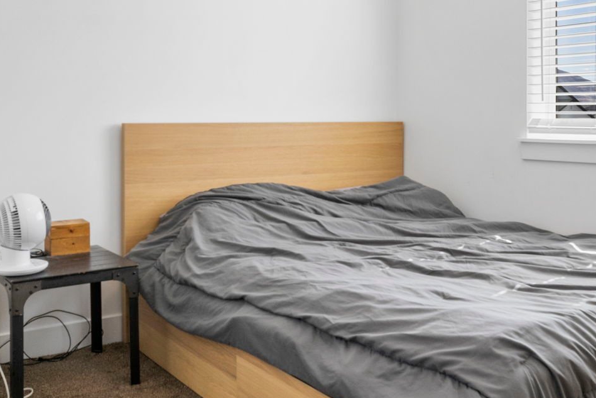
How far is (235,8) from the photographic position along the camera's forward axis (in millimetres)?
3523

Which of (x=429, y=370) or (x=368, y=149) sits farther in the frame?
(x=368, y=149)

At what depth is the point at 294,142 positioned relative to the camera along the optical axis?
372cm

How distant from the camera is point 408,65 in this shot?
13.4ft

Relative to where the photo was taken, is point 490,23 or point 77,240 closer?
point 77,240

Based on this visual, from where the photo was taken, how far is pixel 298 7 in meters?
3.74

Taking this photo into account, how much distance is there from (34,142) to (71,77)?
326 mm

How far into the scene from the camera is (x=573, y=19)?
10.7 ft

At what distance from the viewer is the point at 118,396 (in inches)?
105

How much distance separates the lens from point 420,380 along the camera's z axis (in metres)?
1.66

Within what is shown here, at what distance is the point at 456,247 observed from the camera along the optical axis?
2.83 meters

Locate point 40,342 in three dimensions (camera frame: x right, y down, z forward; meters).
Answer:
(-1.11, 0.61, 3.12)

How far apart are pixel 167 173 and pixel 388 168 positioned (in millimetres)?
1372

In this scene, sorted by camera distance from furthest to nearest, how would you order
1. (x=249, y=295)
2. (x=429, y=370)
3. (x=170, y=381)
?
(x=170, y=381) → (x=249, y=295) → (x=429, y=370)

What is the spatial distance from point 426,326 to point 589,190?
1772mm

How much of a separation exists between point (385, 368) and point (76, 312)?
191 centimetres

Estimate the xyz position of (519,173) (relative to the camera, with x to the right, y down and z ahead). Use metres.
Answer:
(1.09, -0.13, 3.49)

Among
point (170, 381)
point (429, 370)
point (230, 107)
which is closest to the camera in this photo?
point (429, 370)

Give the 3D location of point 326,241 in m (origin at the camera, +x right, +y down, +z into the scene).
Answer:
(0.12, 0.17, 2.96)

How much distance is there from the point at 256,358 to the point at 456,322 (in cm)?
73

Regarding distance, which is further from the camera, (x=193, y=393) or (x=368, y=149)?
(x=368, y=149)

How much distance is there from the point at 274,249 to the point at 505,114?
1.53 metres

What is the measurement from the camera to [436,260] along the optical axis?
2.64 meters
